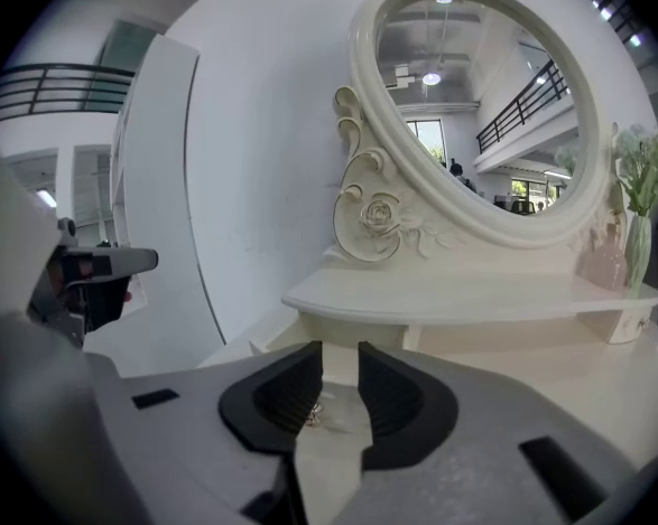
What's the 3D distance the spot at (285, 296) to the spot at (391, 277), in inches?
~6.5 inches

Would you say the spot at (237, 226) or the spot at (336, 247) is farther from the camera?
the spot at (237, 226)

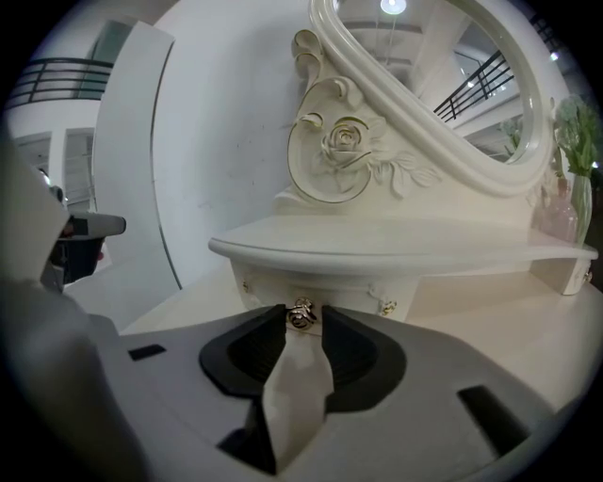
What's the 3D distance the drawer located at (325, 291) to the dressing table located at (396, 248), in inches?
~2.3 inches

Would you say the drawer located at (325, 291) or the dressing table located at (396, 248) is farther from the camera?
the drawer

